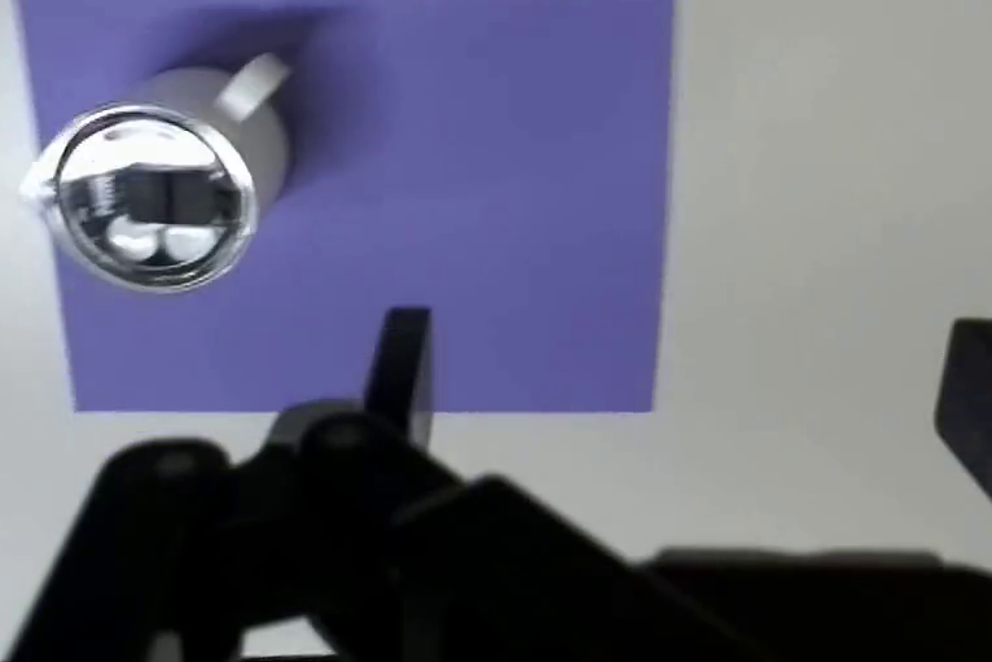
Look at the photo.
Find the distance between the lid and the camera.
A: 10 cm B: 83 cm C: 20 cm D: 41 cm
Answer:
D
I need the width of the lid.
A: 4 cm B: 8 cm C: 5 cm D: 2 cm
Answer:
B
